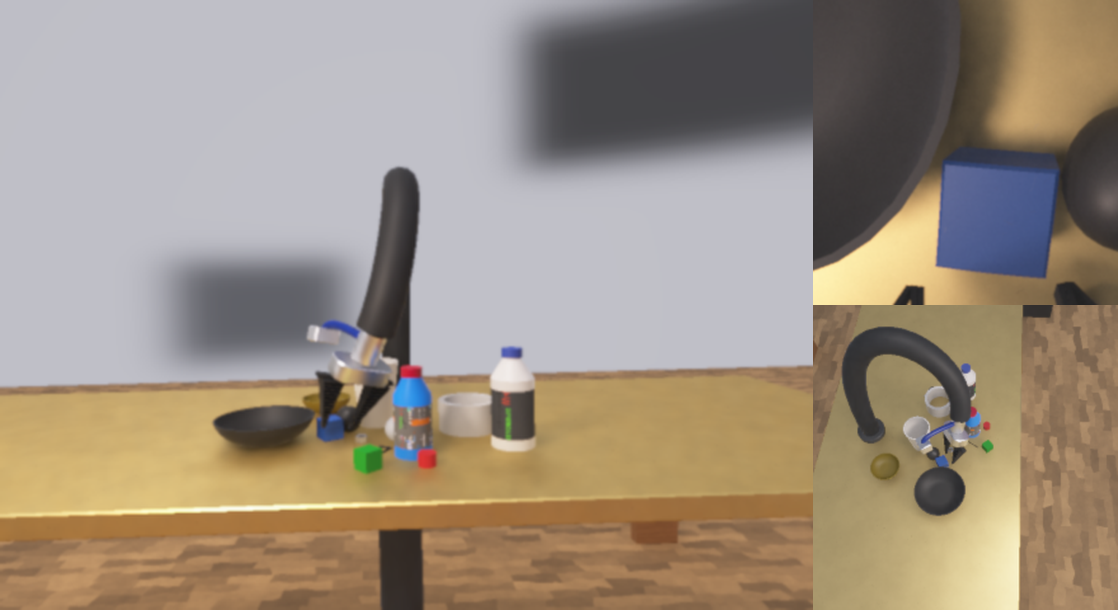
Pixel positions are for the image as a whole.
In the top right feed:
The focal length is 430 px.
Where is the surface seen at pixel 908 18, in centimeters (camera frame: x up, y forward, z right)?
(4.2, 13.0, -1.8)

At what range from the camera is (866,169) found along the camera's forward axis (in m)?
0.14

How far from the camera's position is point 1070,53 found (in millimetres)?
137

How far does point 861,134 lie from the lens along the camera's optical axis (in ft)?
0.47

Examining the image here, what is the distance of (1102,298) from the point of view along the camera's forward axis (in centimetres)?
14.7

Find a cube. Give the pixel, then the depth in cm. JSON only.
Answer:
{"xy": [997, 211], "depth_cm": 11.6}

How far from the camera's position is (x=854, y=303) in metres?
0.16

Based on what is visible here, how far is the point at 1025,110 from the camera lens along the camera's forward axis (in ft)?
0.47

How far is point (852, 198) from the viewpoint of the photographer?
0.14 m

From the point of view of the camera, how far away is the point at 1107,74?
0.447ft
